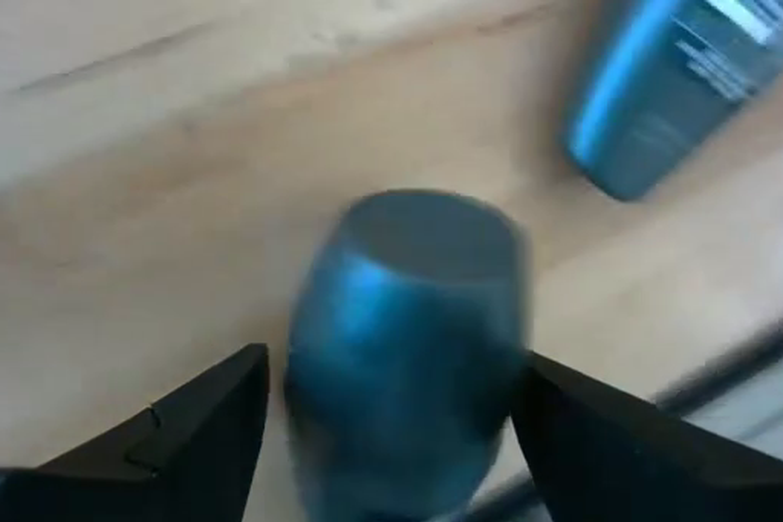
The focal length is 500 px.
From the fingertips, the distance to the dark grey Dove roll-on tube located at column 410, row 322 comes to 3 cm.
